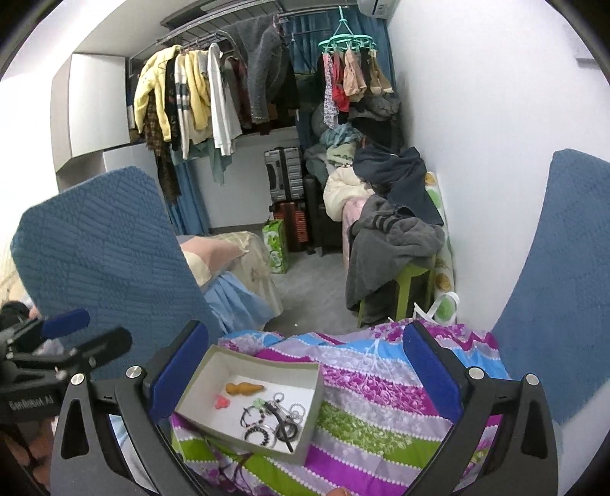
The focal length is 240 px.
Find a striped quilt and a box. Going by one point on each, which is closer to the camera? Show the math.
Striped quilt: at (380, 429), depth ≈ 33.1 cm
Box: at (274, 229), depth ≈ 152.6 cm
Depths: 33.1 < 152.6
Closer: striped quilt
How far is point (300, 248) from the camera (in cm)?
188.8
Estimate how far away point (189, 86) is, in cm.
102.6
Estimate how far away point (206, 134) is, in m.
1.360
